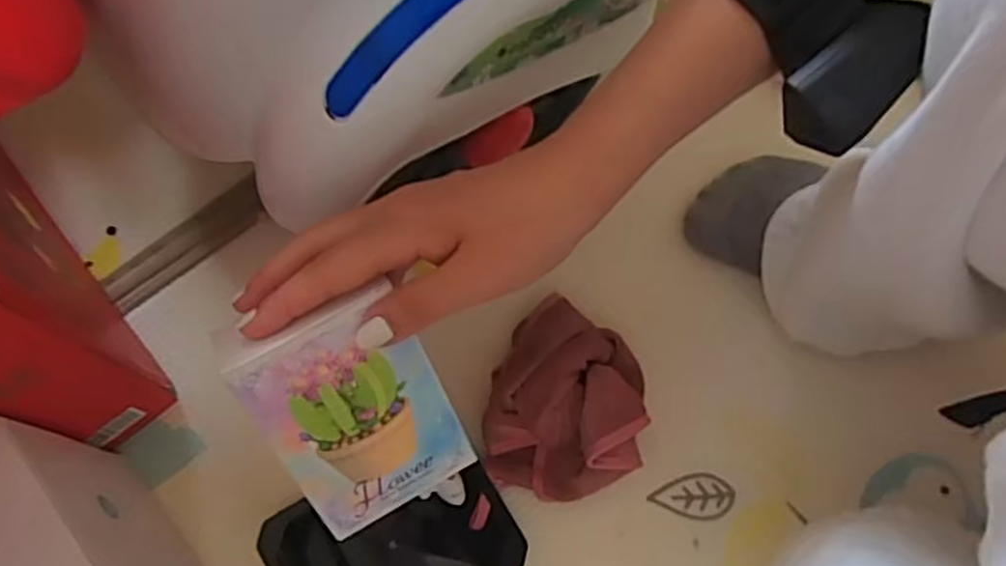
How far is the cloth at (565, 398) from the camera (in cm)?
45.6
